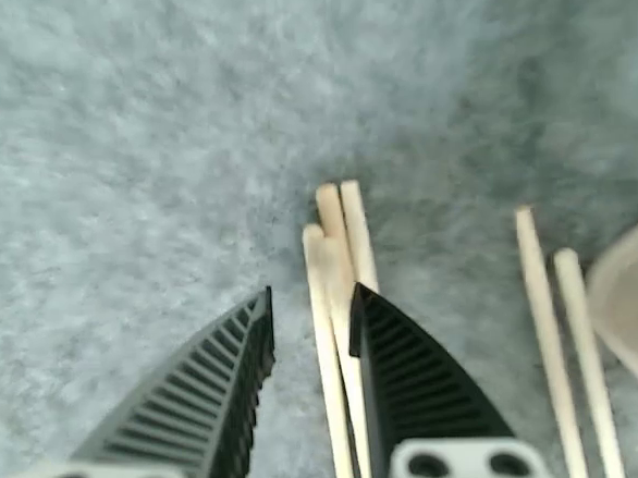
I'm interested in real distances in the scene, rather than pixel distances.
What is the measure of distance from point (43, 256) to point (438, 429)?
10.6 cm

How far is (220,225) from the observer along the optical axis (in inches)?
5.05

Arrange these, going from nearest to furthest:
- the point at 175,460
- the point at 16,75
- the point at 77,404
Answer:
1. the point at 175,460
2. the point at 16,75
3. the point at 77,404

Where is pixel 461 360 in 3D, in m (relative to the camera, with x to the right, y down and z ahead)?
(0.043, 0.037, 0.149)

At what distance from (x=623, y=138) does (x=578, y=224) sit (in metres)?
0.02

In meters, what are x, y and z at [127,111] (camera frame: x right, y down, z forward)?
(-0.045, -0.030, 0.116)

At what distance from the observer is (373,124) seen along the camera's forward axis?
121 mm

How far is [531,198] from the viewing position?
13.1cm

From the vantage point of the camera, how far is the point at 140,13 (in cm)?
10.9

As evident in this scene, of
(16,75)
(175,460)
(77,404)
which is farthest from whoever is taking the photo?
(77,404)

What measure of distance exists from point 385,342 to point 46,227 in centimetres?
8.9

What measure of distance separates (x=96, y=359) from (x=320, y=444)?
0.07 m

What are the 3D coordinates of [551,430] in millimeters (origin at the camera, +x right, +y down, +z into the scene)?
(77, 64, 162)

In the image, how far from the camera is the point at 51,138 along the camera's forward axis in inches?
4.63

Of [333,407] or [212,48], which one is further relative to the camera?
[333,407]

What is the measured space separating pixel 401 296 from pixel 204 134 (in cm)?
6.9

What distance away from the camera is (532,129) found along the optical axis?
0.406ft

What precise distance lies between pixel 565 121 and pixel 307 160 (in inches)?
2.57

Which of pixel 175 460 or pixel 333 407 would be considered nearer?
pixel 175 460

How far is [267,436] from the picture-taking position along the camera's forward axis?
15.6cm

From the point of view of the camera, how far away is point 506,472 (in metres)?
0.07

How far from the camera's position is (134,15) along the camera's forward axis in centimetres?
10.9

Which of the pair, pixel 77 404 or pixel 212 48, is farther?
pixel 77 404
